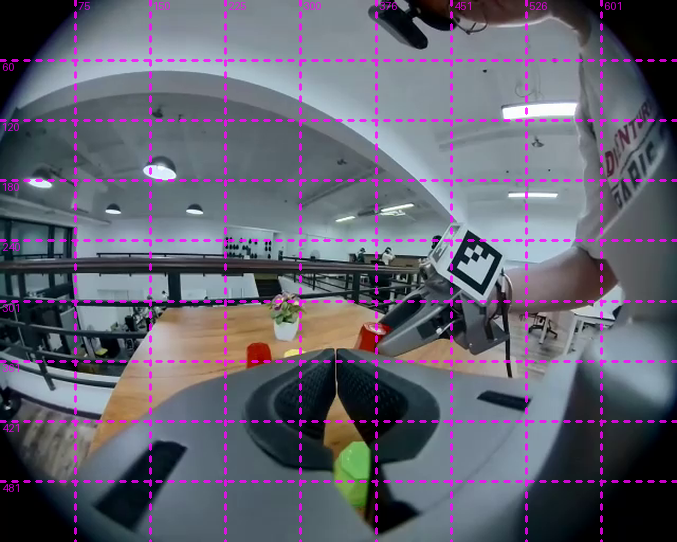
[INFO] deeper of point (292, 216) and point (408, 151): point (292, 216)
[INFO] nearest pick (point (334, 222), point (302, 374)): point (302, 374)
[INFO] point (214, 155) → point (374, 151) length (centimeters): 353
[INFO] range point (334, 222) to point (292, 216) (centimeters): 147
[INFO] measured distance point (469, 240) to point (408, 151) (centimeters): 226
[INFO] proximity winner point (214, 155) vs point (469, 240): point (469, 240)
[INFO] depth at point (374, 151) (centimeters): 133
